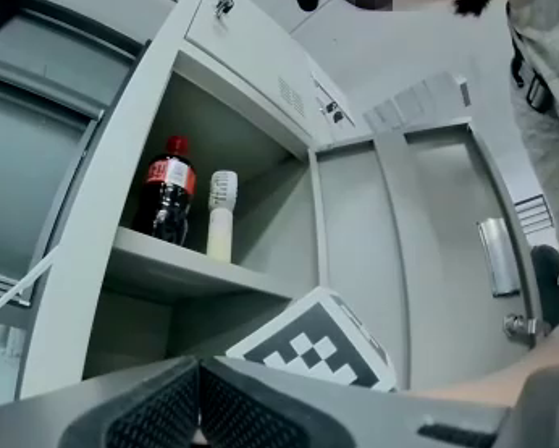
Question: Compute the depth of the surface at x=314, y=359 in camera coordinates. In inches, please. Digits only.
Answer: 4.6

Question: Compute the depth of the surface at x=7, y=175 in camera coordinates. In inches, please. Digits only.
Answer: 21.6

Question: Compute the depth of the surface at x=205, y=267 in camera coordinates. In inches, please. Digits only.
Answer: 9.6

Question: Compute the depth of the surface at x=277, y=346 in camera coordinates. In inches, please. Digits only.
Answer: 4.8

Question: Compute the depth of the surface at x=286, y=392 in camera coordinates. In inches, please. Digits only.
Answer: 2.9

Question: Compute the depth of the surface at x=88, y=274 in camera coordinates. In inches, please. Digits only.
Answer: 4.2

